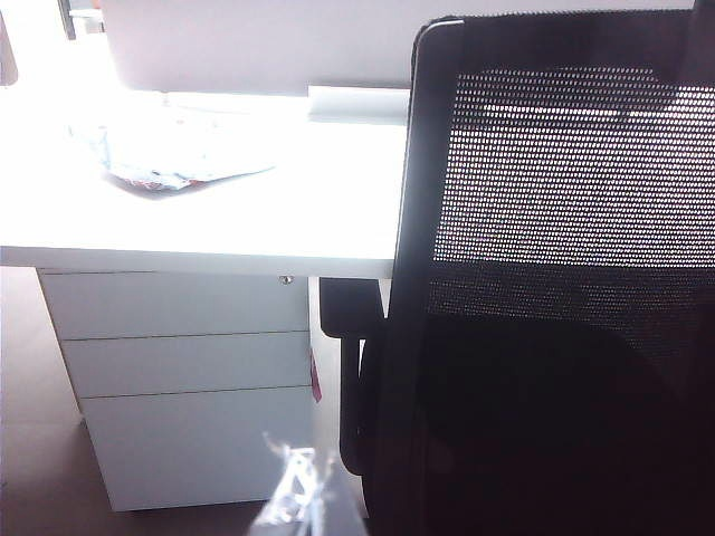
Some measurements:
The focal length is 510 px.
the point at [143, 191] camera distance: 0.718 meters
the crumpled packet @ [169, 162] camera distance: 0.708 meters
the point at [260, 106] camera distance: 1.231 meters
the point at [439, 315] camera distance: 0.521 meters
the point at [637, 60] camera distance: 0.355 meters
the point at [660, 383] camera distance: 0.584 meters
